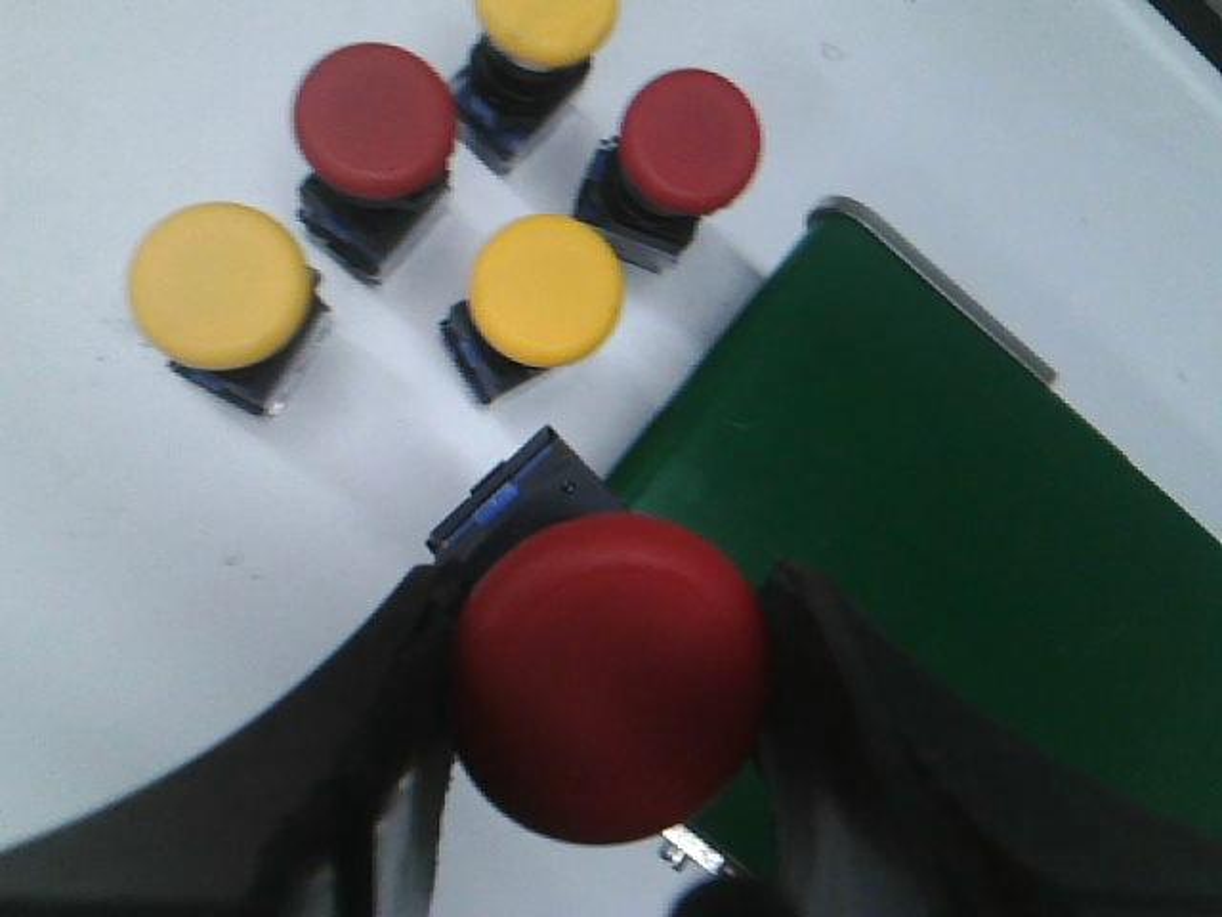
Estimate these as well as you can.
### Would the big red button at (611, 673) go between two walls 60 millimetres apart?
Yep

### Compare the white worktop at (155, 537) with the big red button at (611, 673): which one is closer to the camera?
The big red button

